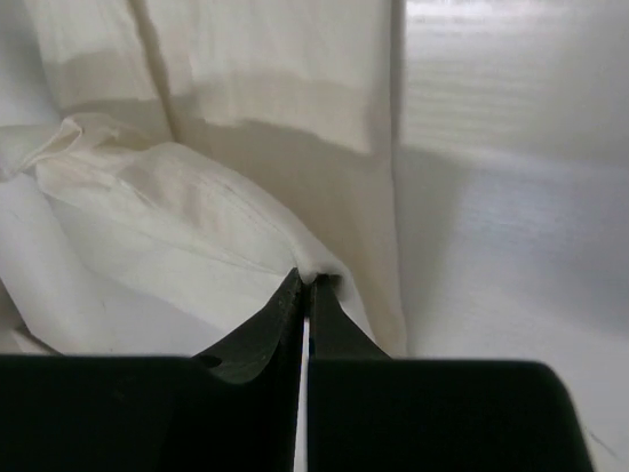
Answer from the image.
> Depth of the surface at (x=268, y=311) from the viewer? Reply in plain English.
Depth: 106 mm.
> I wonder if the surface at (x=16, y=281) is further away from the camera than the surface at (x=169, y=145). True or false?
True.
> distance from camera to the surface at (x=289, y=79)? Reply in plain English.
Somewhere near 191 mm.
> Estimate depth: the surface at (x=85, y=193). Reply in plain English.
Around 232 mm.
> Less than 99 mm between the lens and the surface at (x=342, y=181)? True or false?
False.
> What's the as-the-crow-flies distance from the surface at (x=85, y=193) to the surface at (x=169, y=145)? Reply in plain English.
Somewhere around 52 mm.
> In this picture, how far from the camera is the surface at (x=132, y=305)? Reply in plain English.
419 mm or so.
